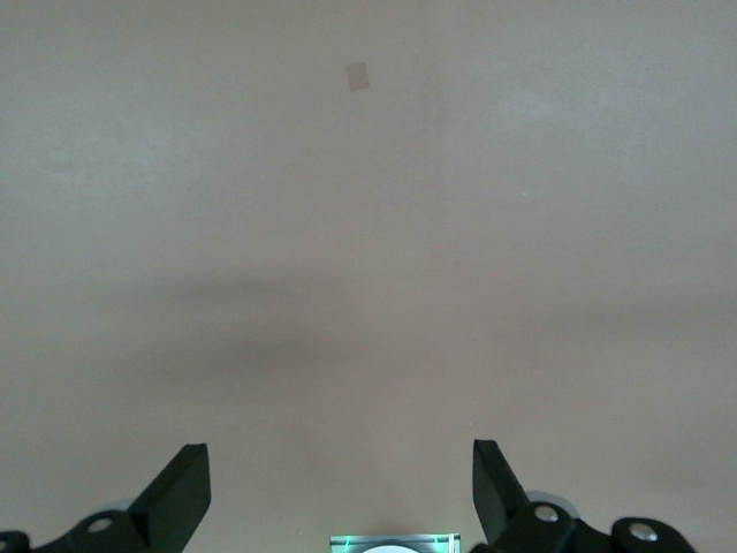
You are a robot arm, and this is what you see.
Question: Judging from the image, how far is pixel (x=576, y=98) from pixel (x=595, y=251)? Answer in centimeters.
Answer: 18.8 cm

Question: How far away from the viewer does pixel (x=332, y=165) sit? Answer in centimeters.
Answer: 55.1 cm

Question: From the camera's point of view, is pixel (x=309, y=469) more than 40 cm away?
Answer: yes

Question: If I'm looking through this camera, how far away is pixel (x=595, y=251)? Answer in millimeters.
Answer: 563 mm

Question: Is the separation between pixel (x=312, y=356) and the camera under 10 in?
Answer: no

